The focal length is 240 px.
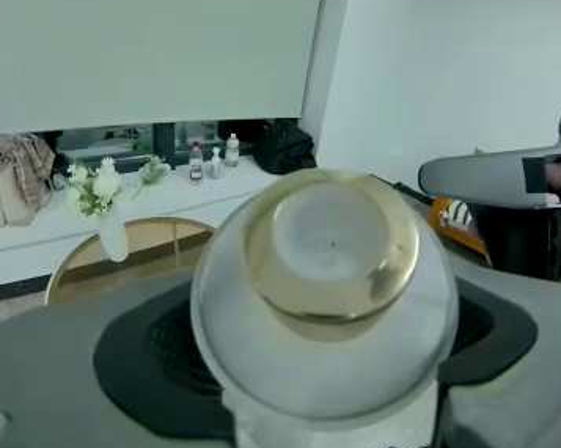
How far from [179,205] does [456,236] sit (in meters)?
1.676

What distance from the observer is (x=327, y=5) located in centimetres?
107.2

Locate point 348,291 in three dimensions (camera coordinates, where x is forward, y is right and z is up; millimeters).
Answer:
(69, 19, -20)

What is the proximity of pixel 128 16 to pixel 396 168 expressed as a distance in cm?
238.5

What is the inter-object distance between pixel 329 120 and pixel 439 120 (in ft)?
3.686

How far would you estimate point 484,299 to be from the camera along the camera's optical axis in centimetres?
6.8

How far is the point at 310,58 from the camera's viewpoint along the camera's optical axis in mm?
1315

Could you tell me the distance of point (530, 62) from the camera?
916mm

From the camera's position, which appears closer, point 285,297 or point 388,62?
point 285,297

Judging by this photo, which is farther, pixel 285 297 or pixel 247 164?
pixel 247 164

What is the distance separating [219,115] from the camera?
1.224 metres

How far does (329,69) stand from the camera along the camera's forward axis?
4.162ft

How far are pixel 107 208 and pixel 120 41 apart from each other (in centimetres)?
75.2

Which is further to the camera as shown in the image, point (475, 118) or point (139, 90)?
point (475, 118)

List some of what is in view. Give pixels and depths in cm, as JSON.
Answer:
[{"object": "gold lid", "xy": [327, 247], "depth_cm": 7.3}, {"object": "container", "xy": [327, 334], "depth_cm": 7.5}]

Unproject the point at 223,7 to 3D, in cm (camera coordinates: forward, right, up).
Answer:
(85.2, -33.5, 102.3)

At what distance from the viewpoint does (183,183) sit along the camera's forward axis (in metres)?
1.232

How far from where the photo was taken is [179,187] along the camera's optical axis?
119.2 centimetres
